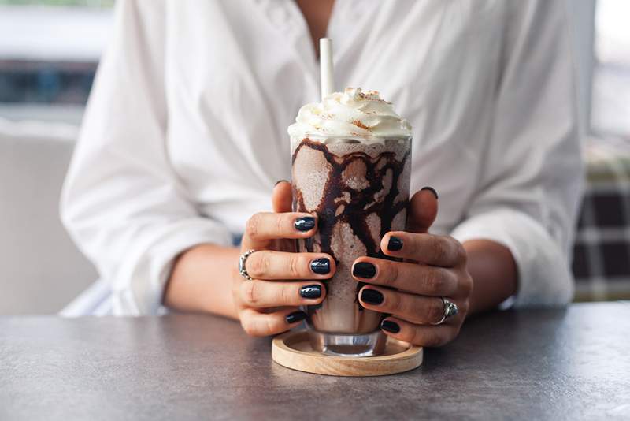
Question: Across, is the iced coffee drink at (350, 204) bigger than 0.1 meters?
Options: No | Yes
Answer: No

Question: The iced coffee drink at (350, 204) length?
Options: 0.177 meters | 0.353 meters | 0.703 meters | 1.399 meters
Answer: 0.177 meters

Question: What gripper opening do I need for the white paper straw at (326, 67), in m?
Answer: 0.008 meters

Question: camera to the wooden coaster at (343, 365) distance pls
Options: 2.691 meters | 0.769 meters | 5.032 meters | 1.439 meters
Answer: 0.769 meters

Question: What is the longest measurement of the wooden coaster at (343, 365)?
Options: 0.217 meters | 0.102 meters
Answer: 0.102 meters

